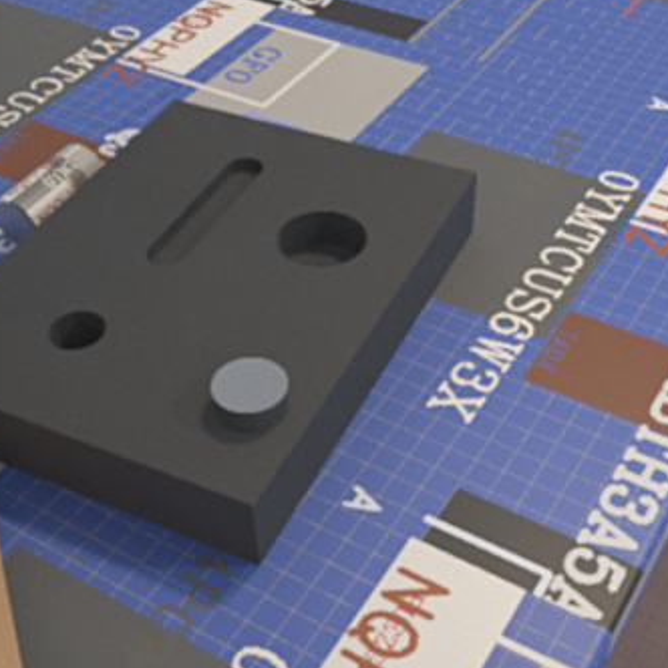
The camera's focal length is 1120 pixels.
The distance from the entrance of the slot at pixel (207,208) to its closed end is 0.7 cm.
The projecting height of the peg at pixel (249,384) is 1.0 cm.
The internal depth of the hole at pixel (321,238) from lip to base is 1.8 cm.
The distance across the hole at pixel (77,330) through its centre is 2.2 cm.
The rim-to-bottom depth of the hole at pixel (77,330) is 1.7 cm.
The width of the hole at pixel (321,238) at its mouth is 3.7 cm.
